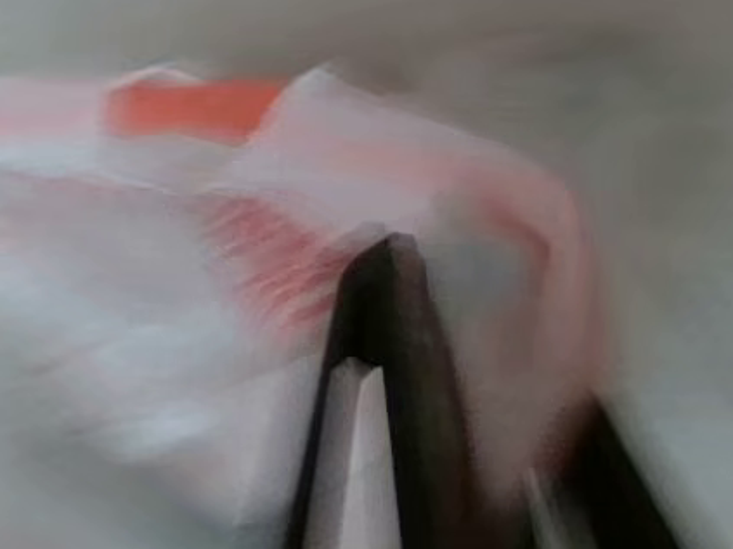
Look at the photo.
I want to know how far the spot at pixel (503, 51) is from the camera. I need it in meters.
0.457 m.

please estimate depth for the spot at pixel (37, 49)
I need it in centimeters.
57.1 cm.

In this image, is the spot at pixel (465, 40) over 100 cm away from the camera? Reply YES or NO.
NO.

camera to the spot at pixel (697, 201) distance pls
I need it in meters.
0.446 m.

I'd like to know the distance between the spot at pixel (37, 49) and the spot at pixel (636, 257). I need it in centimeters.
32.1 cm.

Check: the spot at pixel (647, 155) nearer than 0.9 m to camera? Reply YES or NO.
YES.

